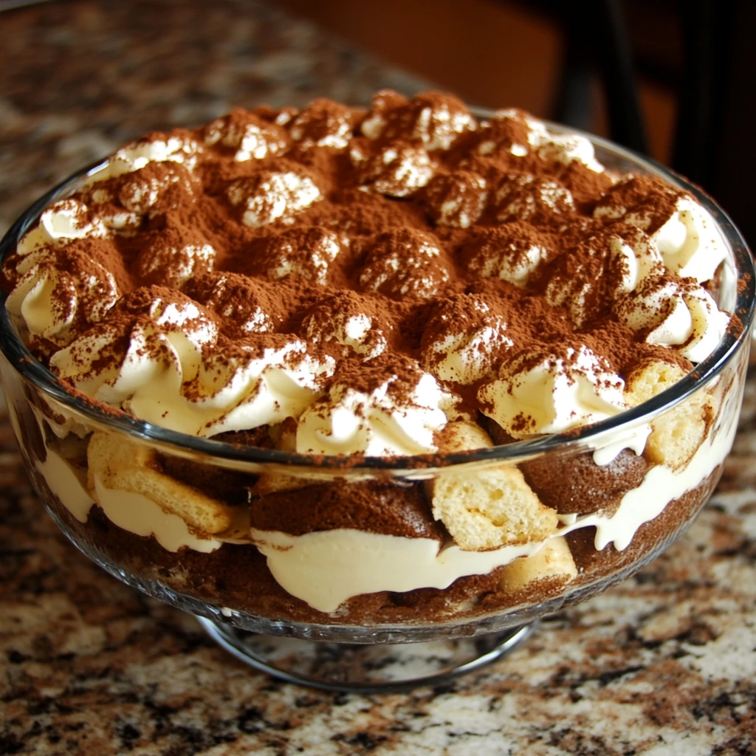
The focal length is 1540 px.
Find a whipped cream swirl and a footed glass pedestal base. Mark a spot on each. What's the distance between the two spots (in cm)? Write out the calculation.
Whipped cream swirl: at (376, 413), depth: about 42.9 cm
Footed glass pedestal base: at (365, 658), depth: about 50.6 cm
Difference across the image: about 8.2 cm
Depth difference = 50.6 - 42.9 = 7.7 cm
Distance = sqrt(difference across the image^2 + depth difference^2) = sqrt(8.2^2 + 7.7^2) = 11.2 cm
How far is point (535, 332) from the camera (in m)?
0.476
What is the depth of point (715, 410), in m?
0.451
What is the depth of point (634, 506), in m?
0.438
